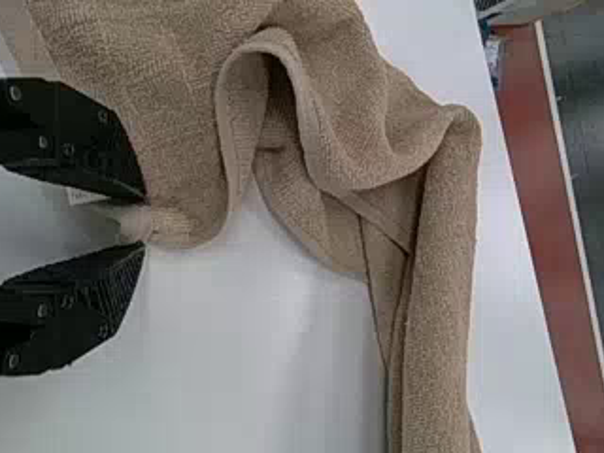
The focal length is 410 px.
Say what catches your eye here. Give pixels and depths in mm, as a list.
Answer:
- pale tag [85, 197]: 172 mm

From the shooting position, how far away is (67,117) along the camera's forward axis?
131 mm

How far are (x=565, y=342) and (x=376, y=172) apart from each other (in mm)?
2853

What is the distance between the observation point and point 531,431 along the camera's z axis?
427mm

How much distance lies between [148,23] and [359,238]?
18.3cm

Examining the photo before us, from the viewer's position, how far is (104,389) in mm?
181

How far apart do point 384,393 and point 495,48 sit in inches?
77.99

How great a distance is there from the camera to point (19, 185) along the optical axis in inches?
6.47

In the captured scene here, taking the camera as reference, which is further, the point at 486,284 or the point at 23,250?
the point at 486,284

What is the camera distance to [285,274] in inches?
9.74

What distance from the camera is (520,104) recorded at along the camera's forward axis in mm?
2364

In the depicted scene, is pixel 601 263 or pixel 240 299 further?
pixel 601 263

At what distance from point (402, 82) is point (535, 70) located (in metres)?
2.725

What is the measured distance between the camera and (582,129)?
9.623 feet

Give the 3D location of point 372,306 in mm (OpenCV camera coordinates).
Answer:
(50, 57, 293)

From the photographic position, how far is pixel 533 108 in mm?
2465

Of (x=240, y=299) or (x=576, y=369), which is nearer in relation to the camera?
(x=240, y=299)

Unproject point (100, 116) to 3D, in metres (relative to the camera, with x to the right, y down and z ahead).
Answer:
(-0.075, -0.041, 0.148)
